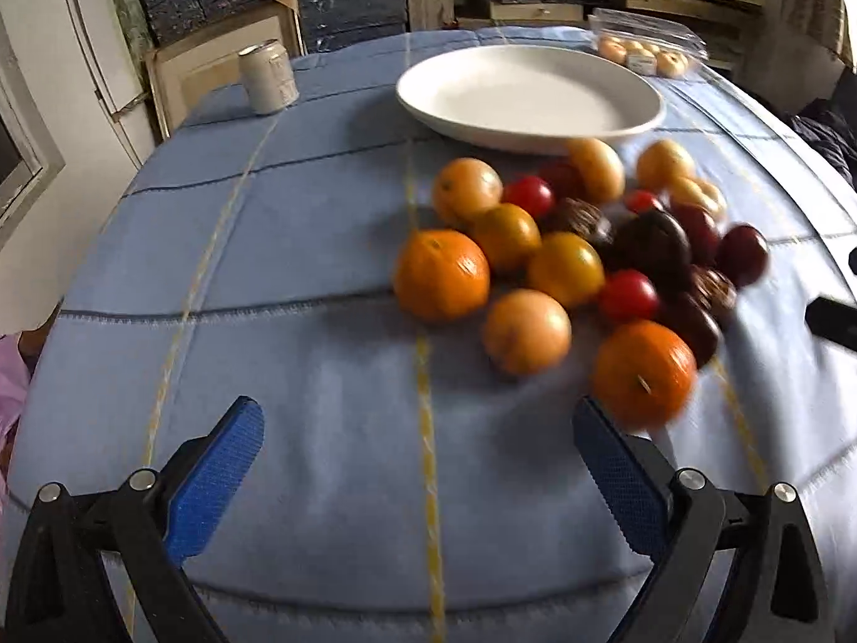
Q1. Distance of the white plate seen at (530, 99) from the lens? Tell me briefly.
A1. About 35 centimetres from the camera.

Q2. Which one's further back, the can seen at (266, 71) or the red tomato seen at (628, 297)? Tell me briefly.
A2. The can is further away.

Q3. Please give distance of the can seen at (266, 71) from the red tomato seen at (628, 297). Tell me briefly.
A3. That's roughly 45 centimetres.

